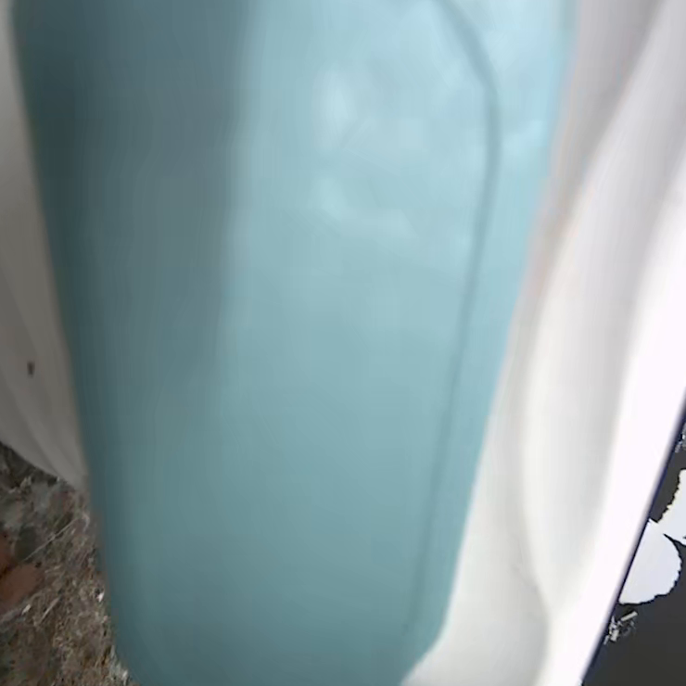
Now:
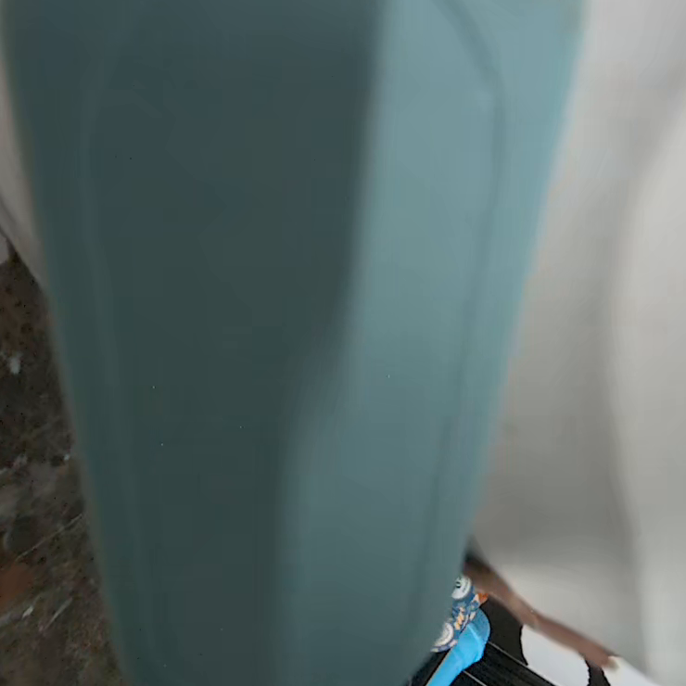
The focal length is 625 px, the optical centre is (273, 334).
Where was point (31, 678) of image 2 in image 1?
[26, 667]
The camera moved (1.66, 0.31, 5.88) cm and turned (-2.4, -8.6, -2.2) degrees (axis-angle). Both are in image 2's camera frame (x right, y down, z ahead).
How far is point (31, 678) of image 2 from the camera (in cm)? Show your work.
Match in image 1: (26, 667)
Lens distortion: small, but non-square pixels can throw off triangulation
Depth ≈ 20.9 cm
